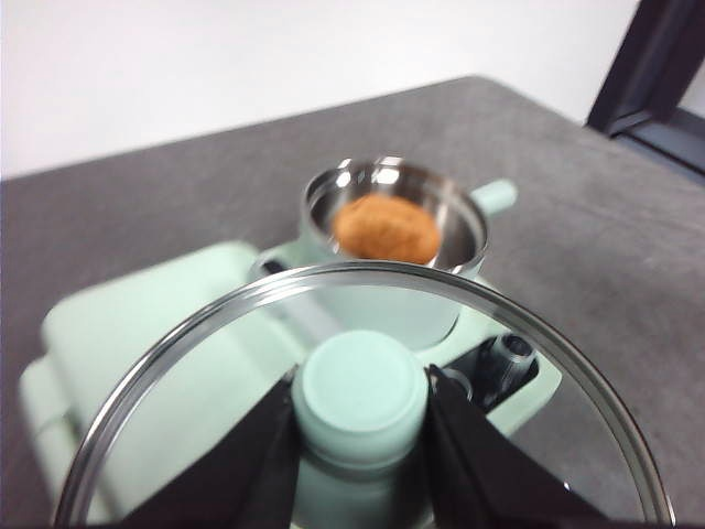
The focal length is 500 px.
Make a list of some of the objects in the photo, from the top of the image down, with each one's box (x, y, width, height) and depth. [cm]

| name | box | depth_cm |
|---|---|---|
| orange bread roll | [333, 194, 108, 70] | 41.5 |
| mint green toy stove | [20, 241, 541, 280] | 34.5 |

